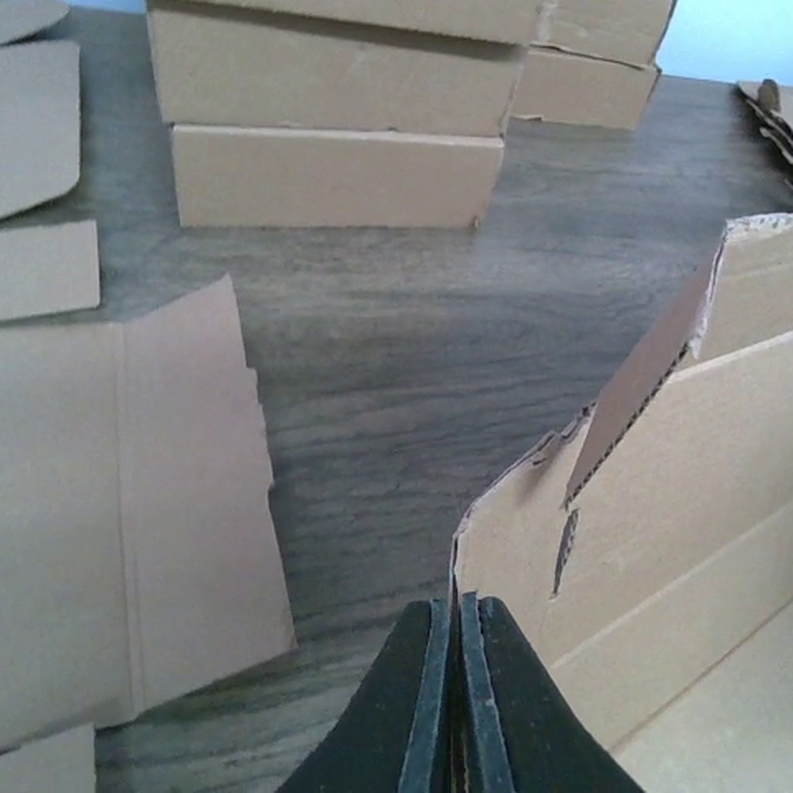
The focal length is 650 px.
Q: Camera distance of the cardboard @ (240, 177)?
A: about 0.342 m
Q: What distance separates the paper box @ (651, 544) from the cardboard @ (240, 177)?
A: about 0.276 m
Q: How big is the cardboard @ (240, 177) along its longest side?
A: about 0.179 m
